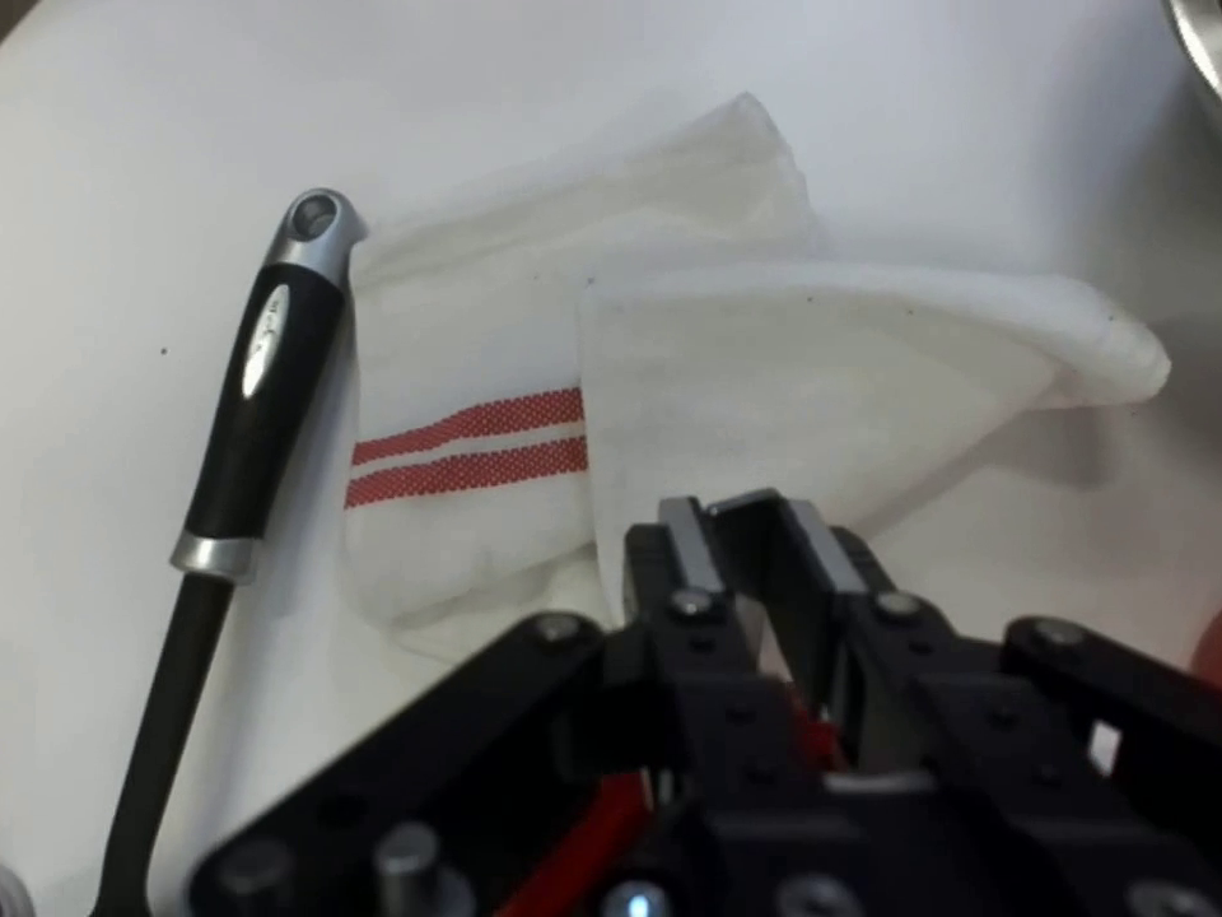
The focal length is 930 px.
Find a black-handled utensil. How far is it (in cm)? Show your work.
Location: (299, 301)
Opposite edges: (178, 542), (254, 567)
Size in pixels = sqrt((254 - 178)**2 + (567 - 542)**2) = 80 px
Actual size ~ 2.2 cm
Depth = focal length * actual size / size in pixels = 930 * 2.2 / 80 = 25.6 cm
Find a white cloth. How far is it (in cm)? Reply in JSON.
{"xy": [628, 354], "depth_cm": 23.5}
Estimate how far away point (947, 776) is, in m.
0.096
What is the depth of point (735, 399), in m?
0.232
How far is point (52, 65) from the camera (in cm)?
34.9
